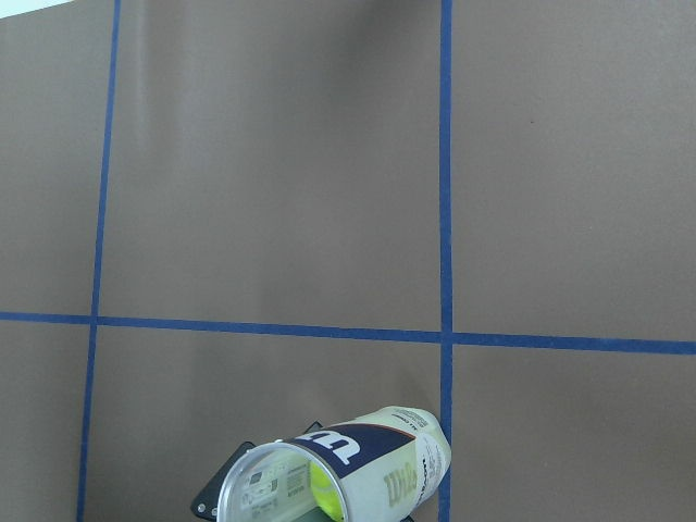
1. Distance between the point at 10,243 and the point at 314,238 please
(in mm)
In the real scene, the point at 10,243 and the point at 314,238 are separated by 415 millimetres, point to point.
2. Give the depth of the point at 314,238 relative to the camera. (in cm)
In this image, the depth of the point at 314,238 is roughly 48.8 centimetres.
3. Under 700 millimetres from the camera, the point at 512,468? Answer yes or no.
yes
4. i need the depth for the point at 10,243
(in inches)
The distance between the lens and the point at 10,243 is 24.7 inches.
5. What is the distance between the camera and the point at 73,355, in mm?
In this image, the depth of the point at 73,355 is roughly 575 millimetres.
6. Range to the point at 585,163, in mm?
The point at 585,163 has a depth from the camera of 413 millimetres.
